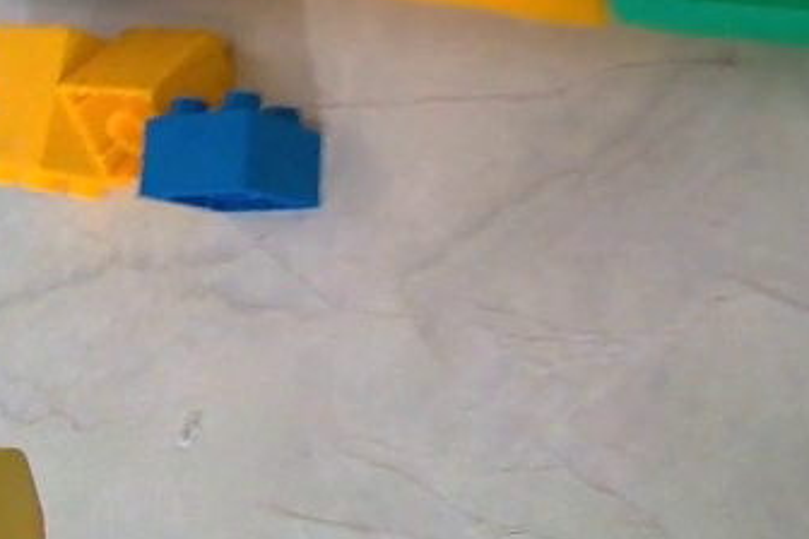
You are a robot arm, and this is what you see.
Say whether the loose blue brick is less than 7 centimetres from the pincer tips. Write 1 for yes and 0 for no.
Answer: 0
